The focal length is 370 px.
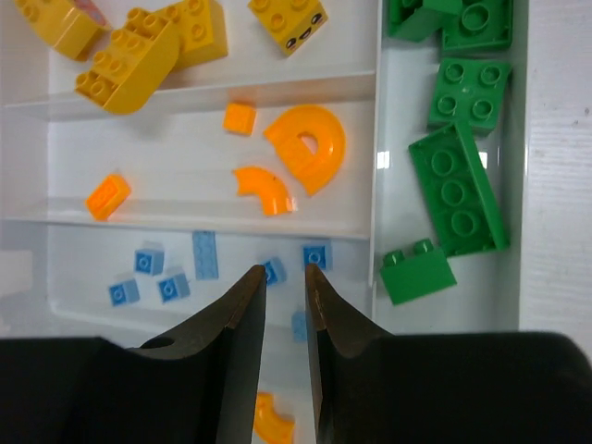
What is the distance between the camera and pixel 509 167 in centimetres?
17.5

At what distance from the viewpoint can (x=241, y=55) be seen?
9.07 inches

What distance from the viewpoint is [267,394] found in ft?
0.26

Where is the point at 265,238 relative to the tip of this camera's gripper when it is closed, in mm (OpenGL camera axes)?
(-15, 11, -80)

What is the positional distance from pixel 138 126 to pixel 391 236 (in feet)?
0.62

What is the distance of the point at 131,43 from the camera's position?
20.1cm

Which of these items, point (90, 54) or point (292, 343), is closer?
point (292, 343)

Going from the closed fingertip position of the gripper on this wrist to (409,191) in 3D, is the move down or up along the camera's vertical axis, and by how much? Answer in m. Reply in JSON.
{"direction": "up", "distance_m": 0.037}

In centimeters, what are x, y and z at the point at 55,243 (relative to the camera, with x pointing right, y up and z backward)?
(-19.1, -1.5, -28.5)

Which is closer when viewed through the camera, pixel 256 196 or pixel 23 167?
pixel 256 196

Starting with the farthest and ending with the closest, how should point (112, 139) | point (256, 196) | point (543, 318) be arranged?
point (112, 139) → point (256, 196) → point (543, 318)

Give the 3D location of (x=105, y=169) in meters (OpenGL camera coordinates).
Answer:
(-0.141, 0.040, -0.267)

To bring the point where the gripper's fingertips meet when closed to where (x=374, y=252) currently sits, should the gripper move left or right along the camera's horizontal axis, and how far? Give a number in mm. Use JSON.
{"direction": "right", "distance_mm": 44}

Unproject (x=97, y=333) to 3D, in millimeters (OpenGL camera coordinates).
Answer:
(-152, -83, -275)

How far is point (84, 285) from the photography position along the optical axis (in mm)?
277

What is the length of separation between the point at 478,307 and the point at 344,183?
0.10 metres

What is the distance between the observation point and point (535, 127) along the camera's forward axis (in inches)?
7.28

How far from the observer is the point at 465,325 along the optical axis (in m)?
0.20

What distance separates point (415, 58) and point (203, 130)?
13.7cm

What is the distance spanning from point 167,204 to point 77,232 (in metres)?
0.09

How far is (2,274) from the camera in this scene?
25.8 centimetres

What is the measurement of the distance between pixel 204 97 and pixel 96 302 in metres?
0.17

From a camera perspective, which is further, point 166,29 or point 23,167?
point 23,167

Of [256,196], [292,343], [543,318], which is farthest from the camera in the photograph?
[256,196]

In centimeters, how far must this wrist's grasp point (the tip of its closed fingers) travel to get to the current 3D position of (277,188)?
8.0

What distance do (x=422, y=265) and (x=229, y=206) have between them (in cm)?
12.4

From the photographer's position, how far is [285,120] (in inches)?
8.43
